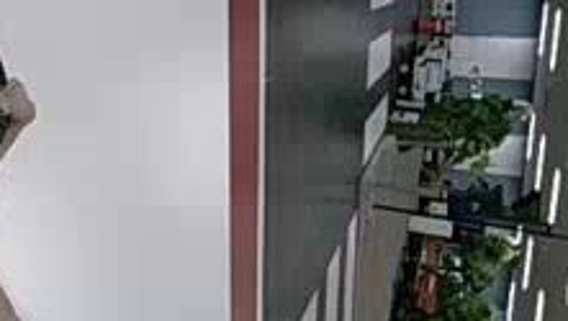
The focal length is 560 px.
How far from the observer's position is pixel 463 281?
11.846m

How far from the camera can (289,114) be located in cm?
376.9

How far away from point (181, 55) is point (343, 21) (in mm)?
4719

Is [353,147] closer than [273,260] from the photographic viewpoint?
No

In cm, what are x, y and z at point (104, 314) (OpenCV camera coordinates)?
(-13.9, 11.9, 42.6)

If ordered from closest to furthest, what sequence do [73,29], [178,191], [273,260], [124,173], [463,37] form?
[73,29] < [124,173] < [178,191] < [273,260] < [463,37]

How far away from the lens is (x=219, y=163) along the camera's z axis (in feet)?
1.951

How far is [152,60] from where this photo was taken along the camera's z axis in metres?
0.446

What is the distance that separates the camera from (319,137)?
4.635 m

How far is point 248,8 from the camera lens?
2846 mm

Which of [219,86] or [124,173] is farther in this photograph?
[219,86]

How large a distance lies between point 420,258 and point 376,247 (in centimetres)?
419.8

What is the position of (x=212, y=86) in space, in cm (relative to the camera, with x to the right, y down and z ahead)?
(-7.3, -7.5, 55.4)

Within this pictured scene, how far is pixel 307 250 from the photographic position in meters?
4.656

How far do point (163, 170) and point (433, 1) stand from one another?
12492 mm

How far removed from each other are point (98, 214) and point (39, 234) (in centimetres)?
6.1

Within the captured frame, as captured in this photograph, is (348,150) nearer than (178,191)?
No

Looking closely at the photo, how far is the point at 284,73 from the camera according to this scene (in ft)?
11.620

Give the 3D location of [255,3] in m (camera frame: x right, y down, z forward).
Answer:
(-0.154, -0.842, 2.941)

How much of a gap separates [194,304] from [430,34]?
475.30 inches

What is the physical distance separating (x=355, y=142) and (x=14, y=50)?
6.087 meters

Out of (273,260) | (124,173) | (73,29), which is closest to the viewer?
(73,29)

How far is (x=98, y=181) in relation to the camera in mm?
400
